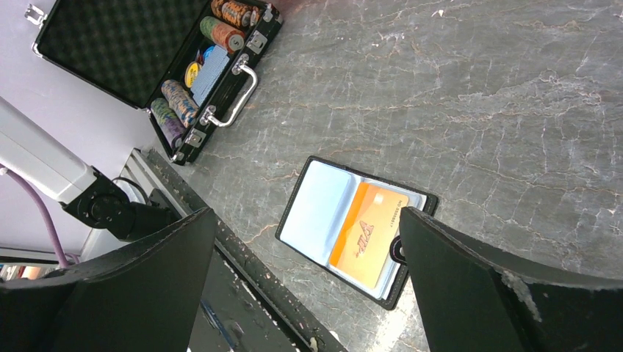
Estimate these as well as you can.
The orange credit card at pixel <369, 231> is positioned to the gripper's right.
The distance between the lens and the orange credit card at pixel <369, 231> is 28.8 cm.
